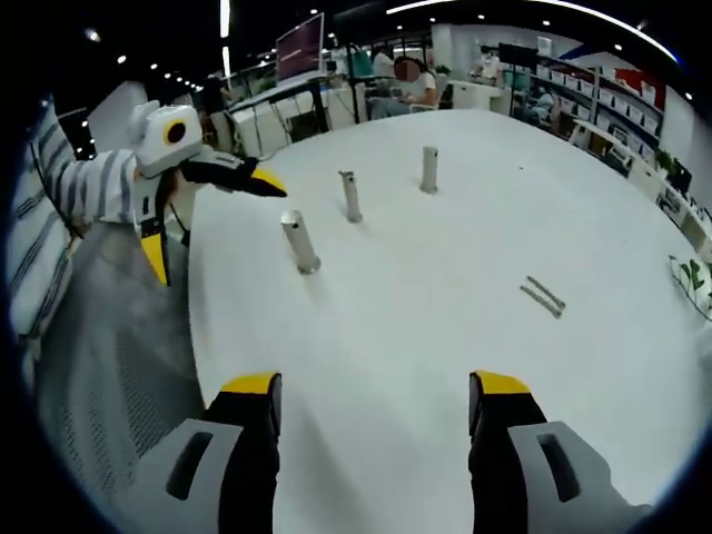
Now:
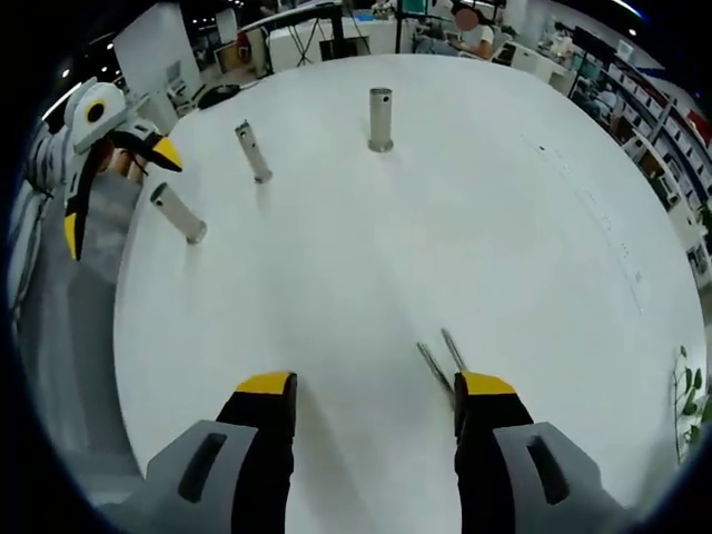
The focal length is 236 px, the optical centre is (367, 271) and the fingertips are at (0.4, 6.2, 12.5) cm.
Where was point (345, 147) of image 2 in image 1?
[406, 193]
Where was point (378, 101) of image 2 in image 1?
[430, 157]
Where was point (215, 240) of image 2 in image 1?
[335, 268]
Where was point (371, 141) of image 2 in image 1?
[422, 187]
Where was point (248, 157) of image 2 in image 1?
[348, 200]
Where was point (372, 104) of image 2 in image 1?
[425, 159]
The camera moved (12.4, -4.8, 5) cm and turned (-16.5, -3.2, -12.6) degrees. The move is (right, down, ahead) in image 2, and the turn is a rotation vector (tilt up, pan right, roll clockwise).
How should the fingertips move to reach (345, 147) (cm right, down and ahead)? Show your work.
In image 1: (406, 193)
Lens distortion: small
Without the rotation = (406, 193) rotated by (16.5, 3.2, 12.6) degrees = (454, 120)
Parallax in x = 454 - 345 = 109 px
Pixels from centre = 454 - 367 = 87 px
Depth = (focal length * move right - pixels from centre * move ahead) / parallax = (236 * 12.4 - 87 * 5) / 109 = (2926.4 - 435) / 109 = 2491.4 / 109 = 22.9 cm
Right of the camera ≈ -2.4 cm
Down from the camera ≈ -13.4 cm
From the fingertips = (right, down, depth) - fingertips = (-2.4, -13.4, 22.9) - (0.4, 6.2, 12.5) = (-2.8, -19.6, 10.4) cm
Between the fingers? no
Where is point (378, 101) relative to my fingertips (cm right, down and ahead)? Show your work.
In image 1: (430, 157)
Lens distortion: too large to triangulate
Depth ≈ 16.5 cm
Right of the camera ≈ 1.0 cm
Down from the camera ≈ -14.6 cm
From the fingertips = (right, down, depth) - fingertips = (1.0, -14.6, 16.5) - (0.4, 6.2, 12.5) = (0.6, -20.8, 4.0) cm
Between the fingers? no
